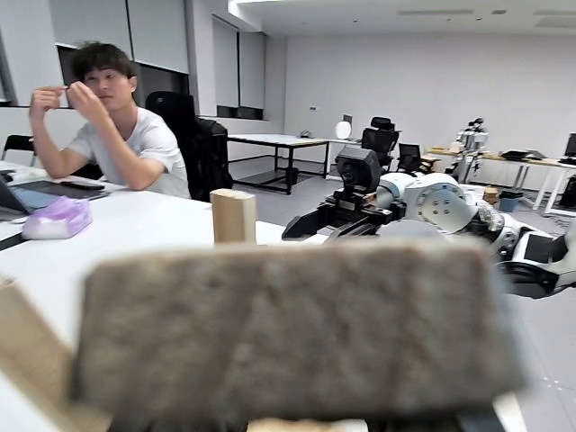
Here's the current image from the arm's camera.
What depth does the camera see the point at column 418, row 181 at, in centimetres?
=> 34.2 centimetres, roughly.
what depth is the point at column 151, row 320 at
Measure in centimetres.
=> 5.5 centimetres from the camera.
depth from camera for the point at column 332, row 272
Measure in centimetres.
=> Estimated at 5.5 centimetres.
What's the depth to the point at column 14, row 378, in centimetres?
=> The camera is 10.8 centimetres from the point at column 14, row 378.
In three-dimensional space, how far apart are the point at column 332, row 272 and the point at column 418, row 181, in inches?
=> My estimate is 13.0 inches.
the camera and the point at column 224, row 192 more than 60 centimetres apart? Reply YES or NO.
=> NO.
